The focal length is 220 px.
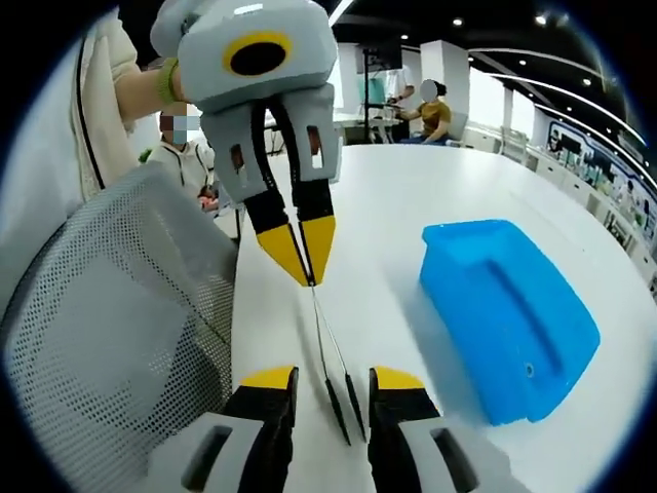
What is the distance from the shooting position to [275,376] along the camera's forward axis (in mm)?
90

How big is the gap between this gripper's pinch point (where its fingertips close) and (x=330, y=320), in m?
0.05

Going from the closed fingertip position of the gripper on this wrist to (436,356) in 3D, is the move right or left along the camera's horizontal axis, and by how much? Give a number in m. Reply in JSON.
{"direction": "right", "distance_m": 0.073}

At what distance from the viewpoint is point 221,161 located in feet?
0.34

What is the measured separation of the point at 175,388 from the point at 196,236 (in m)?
0.16

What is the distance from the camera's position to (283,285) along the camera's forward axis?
200mm

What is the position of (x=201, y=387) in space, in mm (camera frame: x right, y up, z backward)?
(-105, -101, -130)

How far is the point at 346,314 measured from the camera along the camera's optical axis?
0.562 ft

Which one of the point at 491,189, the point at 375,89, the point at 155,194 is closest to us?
the point at 155,194

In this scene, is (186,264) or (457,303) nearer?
(457,303)

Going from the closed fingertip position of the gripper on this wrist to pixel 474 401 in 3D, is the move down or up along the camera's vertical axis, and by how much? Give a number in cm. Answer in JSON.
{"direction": "down", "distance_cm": 3.4}

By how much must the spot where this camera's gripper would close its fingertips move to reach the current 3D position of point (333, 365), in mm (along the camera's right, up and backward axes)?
(-3, -10, -14)

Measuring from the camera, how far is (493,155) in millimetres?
698

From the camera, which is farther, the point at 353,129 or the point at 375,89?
the point at 353,129

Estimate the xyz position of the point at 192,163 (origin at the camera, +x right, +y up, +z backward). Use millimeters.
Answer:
(-711, 508, -852)

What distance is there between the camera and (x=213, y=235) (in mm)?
221

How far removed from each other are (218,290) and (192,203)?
0.332 ft

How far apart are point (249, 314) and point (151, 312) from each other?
91mm

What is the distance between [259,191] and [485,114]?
548.3 cm

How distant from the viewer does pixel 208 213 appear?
31.31 inches

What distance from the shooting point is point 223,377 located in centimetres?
14.7

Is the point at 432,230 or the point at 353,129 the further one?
the point at 353,129

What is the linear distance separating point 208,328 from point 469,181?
1.788 ft

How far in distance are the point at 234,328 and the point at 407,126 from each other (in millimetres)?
2463

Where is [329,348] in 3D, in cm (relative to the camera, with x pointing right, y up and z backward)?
(-0.2, -6.3, -15.0)

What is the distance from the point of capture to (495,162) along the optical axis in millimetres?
582

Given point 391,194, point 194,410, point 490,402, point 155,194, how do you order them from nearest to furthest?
point 490,402 → point 194,410 → point 155,194 → point 391,194
